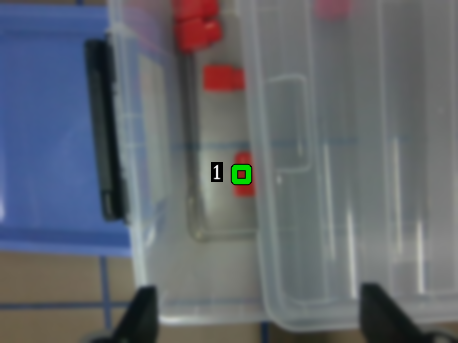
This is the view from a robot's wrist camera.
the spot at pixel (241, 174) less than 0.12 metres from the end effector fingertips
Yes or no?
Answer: no
